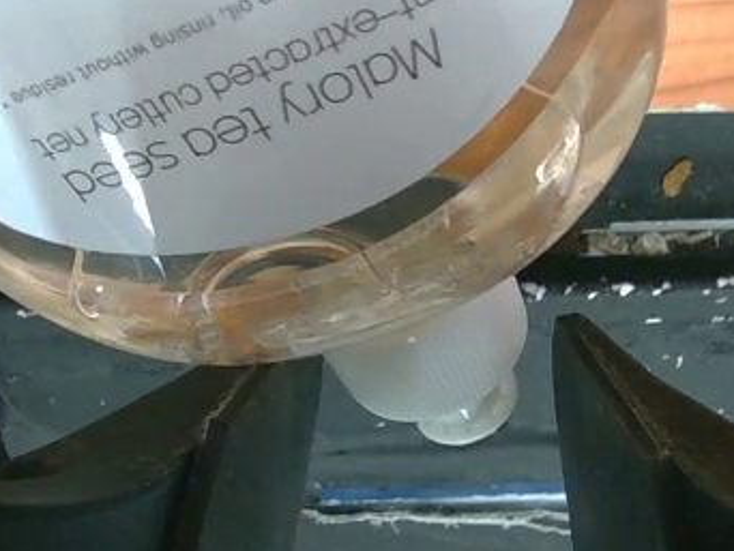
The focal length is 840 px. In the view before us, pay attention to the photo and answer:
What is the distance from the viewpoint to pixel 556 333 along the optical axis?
15.2 centimetres

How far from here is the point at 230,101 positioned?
0.084 meters

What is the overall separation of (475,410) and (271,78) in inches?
2.89

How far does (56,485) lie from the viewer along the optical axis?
0.231 ft

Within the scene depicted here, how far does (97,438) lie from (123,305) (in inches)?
0.68

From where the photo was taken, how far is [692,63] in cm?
12.8

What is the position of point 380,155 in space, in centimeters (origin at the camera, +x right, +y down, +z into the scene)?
(0.2, -1.3, 8.8)

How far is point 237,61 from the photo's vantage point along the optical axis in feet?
0.267

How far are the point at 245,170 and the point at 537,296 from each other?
0.290ft

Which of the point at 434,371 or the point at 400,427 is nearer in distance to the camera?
the point at 434,371

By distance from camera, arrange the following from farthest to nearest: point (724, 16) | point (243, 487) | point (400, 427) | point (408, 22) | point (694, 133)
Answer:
point (400, 427) > point (694, 133) > point (724, 16) > point (243, 487) > point (408, 22)

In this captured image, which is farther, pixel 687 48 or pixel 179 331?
pixel 687 48

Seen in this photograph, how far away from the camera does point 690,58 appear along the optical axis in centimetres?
12.8

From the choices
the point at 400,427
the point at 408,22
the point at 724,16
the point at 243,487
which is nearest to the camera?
the point at 408,22

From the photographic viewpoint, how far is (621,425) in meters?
0.093

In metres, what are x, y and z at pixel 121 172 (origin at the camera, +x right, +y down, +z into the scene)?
(-0.025, -0.011, 0.088)

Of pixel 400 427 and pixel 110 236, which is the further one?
pixel 400 427

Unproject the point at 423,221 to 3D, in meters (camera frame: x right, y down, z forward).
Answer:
(0.006, -0.006, 0.094)

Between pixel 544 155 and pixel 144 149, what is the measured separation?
4.3 centimetres

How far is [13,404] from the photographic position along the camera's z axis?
0.600 ft

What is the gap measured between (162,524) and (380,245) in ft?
0.123

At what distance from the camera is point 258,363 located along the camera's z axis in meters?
0.112
